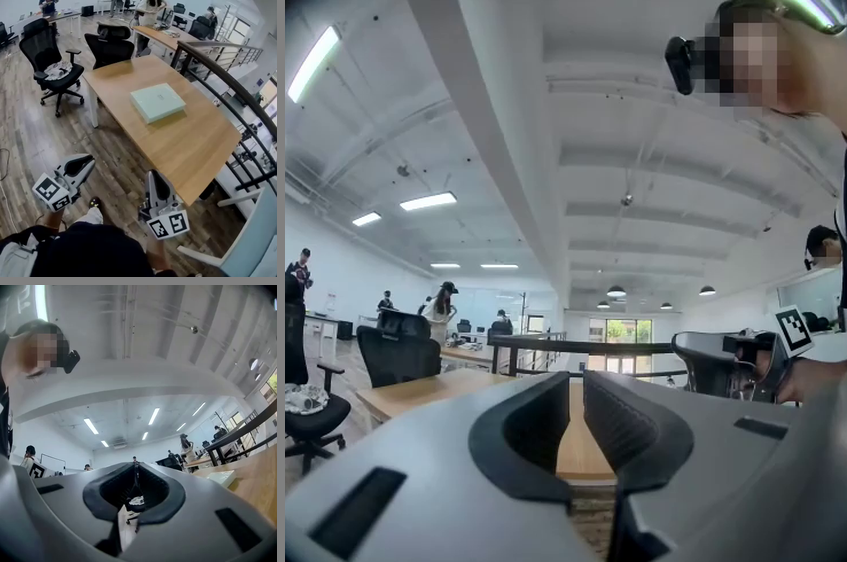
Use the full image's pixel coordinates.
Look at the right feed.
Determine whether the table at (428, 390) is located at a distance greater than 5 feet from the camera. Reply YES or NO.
NO.
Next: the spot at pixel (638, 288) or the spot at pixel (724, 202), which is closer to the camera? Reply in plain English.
The spot at pixel (724, 202) is nearer the lens.
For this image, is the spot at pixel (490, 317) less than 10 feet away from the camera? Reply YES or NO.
NO.
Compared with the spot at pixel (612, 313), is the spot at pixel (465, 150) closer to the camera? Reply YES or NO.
YES.
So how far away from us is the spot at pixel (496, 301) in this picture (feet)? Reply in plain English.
It's about 20.6 feet away.
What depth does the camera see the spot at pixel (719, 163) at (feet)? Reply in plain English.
Around 6.8 feet.
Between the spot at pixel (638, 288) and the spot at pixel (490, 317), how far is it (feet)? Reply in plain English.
approx 19.7 feet
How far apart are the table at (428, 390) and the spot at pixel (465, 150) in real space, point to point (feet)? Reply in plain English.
Just about 11.3 feet.
